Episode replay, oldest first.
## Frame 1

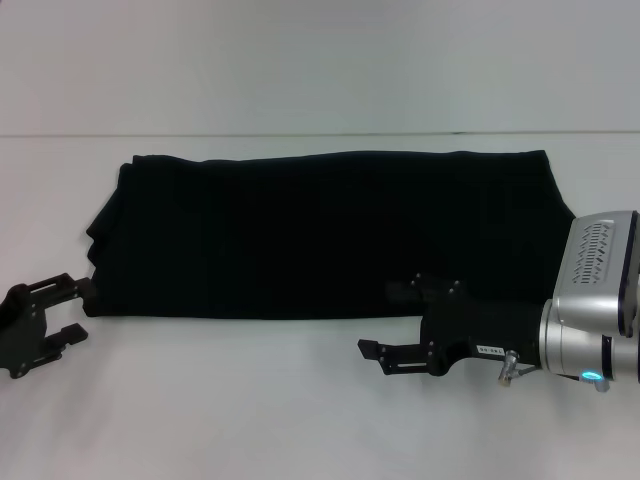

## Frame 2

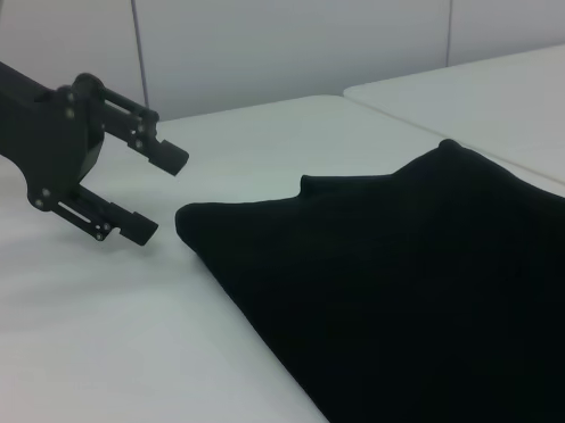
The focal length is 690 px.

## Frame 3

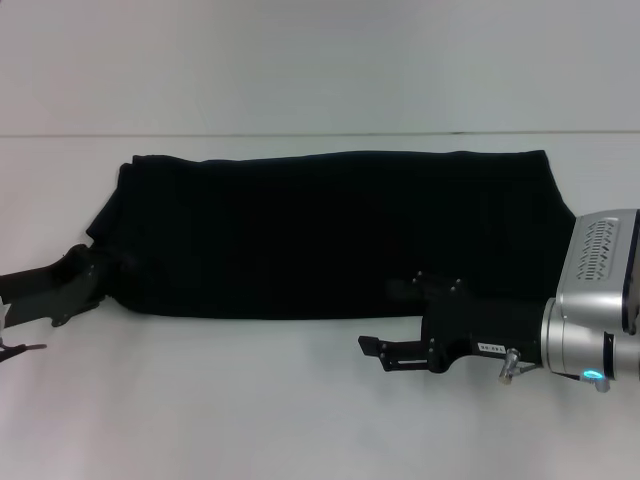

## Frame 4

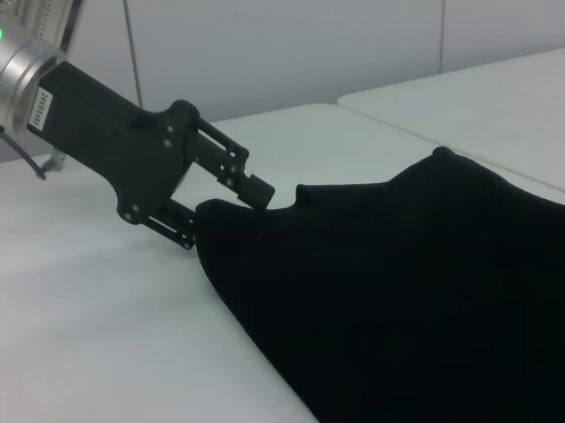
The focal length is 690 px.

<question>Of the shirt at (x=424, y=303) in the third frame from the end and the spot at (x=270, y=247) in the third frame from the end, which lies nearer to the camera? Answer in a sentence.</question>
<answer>When the shirt at (x=424, y=303) in the third frame from the end and the spot at (x=270, y=247) in the third frame from the end are compared by distance to the camera, the closer is the shirt at (x=424, y=303) in the third frame from the end.</answer>
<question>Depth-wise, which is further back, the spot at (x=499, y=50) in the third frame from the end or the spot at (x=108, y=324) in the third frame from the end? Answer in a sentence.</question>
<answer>Comparing the spot at (x=108, y=324) in the third frame from the end and the spot at (x=499, y=50) in the third frame from the end, the more distant object is the spot at (x=499, y=50) in the third frame from the end.</answer>
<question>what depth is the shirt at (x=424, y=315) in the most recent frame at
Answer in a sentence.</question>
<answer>Looking through the camera, the shirt at (x=424, y=315) in the most recent frame is about 37.1 cm away.</answer>
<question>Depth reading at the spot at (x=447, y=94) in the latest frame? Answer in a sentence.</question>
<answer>Along the camera's viewing axis, the spot at (x=447, y=94) in the latest frame is 77.9 cm out.</answer>
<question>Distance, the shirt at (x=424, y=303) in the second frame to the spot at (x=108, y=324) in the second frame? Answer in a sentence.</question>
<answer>The spot at (x=108, y=324) in the second frame lies at a distance from the shirt at (x=424, y=303) in the second frame of about 17.1 cm.</answer>
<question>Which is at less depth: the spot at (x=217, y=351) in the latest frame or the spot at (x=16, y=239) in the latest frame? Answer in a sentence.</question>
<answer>Between the spot at (x=217, y=351) in the latest frame and the spot at (x=16, y=239) in the latest frame, the one that comes first in depth is the spot at (x=217, y=351) in the latest frame.</answer>
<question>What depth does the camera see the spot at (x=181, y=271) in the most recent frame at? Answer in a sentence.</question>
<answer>Along the camera's viewing axis, the spot at (x=181, y=271) in the most recent frame is 43.8 cm out.</answer>
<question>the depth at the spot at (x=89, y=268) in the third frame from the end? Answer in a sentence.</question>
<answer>The z-distance from the camera to the spot at (x=89, y=268) in the third frame from the end is 43.2 cm.</answer>
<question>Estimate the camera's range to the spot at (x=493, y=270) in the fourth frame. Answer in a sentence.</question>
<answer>The estimated depth of the spot at (x=493, y=270) in the fourth frame from the camera is 41.1 cm.</answer>
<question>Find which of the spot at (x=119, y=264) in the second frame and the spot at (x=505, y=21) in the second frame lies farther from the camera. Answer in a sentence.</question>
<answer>Checking the spot at (x=119, y=264) in the second frame against the spot at (x=505, y=21) in the second frame, the farther from the camera turns out to be the spot at (x=505, y=21) in the second frame.</answer>
